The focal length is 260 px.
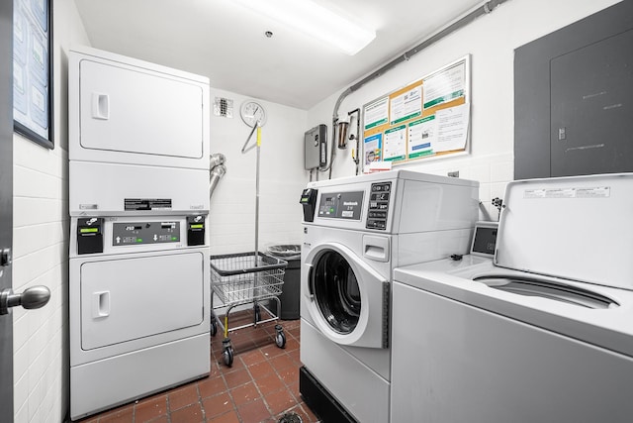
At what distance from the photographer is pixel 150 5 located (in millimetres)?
1673

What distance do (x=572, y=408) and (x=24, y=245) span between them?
5.89 feet

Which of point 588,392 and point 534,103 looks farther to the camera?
point 534,103

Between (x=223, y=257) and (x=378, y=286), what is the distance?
6.55ft

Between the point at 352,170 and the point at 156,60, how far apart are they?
6.85 feet

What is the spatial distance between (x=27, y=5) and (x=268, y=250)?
93.3 inches

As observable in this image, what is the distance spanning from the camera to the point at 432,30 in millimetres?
1904

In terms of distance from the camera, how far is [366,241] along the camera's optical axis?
1149 mm

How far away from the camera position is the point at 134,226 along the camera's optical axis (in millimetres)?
1606

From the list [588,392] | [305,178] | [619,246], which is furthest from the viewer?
[305,178]

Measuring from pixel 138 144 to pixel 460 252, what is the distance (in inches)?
78.6

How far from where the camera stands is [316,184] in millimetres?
1545

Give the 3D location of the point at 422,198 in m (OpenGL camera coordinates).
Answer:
(0.47, 0.06, -1.15)

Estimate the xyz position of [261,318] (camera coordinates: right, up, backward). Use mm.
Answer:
(-599, -1165, -2818)

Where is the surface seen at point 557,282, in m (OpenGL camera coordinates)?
(0.96, -0.28, -1.03)

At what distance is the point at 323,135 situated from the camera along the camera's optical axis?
2.99 meters

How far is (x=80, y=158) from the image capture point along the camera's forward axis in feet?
4.74

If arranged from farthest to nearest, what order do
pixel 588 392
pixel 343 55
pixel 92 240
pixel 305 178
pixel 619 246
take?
1. pixel 305 178
2. pixel 343 55
3. pixel 92 240
4. pixel 619 246
5. pixel 588 392

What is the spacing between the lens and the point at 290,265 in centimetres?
268

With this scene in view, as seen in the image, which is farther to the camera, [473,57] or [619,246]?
[473,57]

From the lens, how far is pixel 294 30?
6.03 feet

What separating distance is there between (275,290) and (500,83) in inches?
92.4

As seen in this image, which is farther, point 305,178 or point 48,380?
point 305,178
